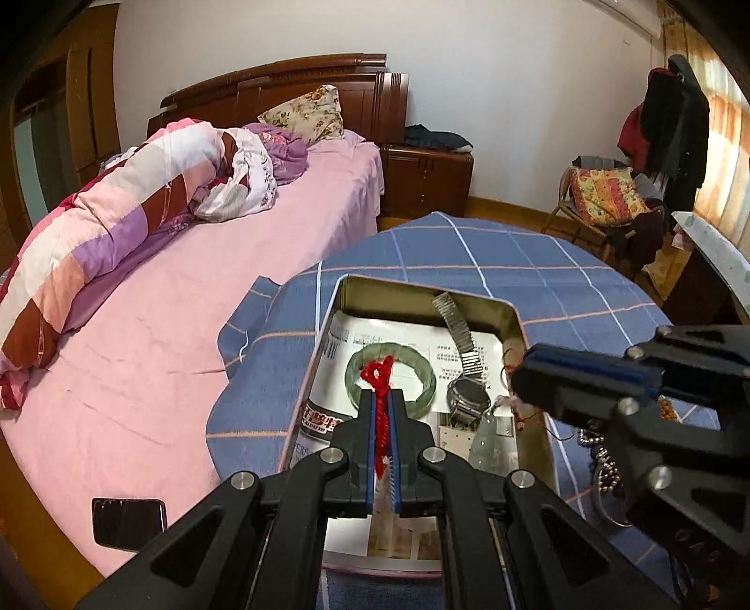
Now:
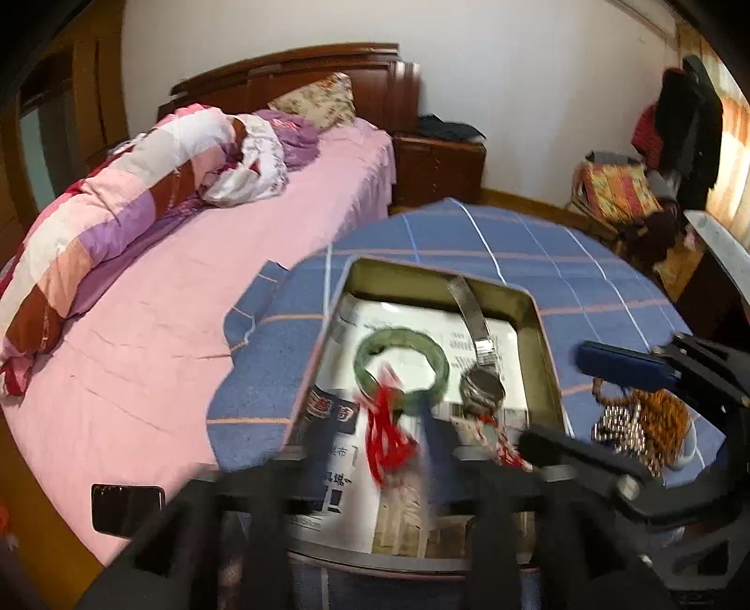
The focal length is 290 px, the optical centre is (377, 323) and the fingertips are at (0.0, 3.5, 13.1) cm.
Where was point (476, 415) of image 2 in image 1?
[464, 423]
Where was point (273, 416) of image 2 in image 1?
[270, 430]
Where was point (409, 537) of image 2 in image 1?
[402, 540]
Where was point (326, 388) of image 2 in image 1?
[320, 402]
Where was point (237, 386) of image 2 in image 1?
[235, 401]
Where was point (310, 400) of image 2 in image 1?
[304, 414]
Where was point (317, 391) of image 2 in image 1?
[311, 405]
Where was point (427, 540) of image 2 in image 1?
[419, 543]
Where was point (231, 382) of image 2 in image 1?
[228, 397]
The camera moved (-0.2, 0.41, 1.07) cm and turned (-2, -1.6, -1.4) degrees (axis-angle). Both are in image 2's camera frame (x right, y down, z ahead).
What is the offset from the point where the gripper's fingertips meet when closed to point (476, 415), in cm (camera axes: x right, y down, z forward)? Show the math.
Same point in image 1: (464, 423)
Lens distortion: small
With the camera's turn undone = (464, 423) rotated by (2, 1.6, 1.4) degrees = (469, 415)
Parallax in x = 469 - 476 = -7 px, too small to triangulate
Depth ≈ 18.0 cm
Right of the camera ≈ 6.7 cm
Down from the camera ≈ 6.1 cm
From the fingertips = (right, down, depth) - fingertips = (6.7, 6.1, 18.0) - (0.0, 3.5, 13.1) = (6.7, 2.6, 4.9) cm
Between the fingers? no
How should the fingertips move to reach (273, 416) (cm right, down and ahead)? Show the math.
Same point in image 1: (270, 430)
Lens distortion: too large to triangulate
Depth ≈ 17.1 cm
Right of the camera ≈ -6.7 cm
Down from the camera ≈ 6.0 cm
From the fingertips = (right, down, depth) - fingertips = (-6.7, 6.0, 17.1) - (0.0, 3.5, 13.1) = (-6.7, 2.5, 4.0) cm
Between the fingers? no
